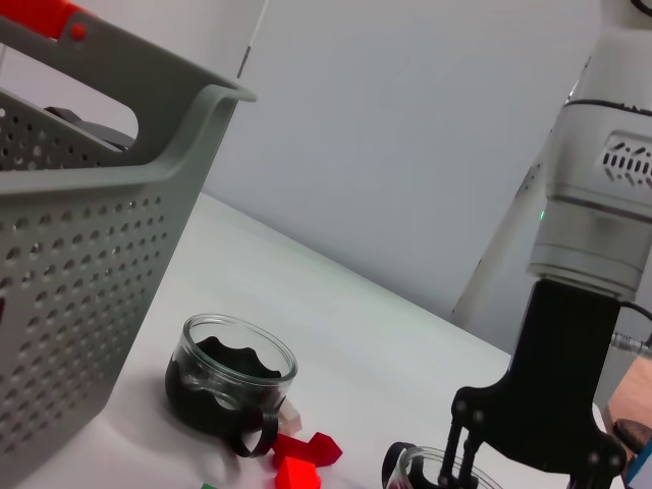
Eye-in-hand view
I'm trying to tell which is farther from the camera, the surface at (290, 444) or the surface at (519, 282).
The surface at (519, 282).

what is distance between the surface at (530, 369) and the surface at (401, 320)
40.2 cm.

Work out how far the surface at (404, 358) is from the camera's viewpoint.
61.9 cm.

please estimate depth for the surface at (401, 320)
72.4 cm.

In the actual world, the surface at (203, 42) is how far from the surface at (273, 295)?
34.8 cm.

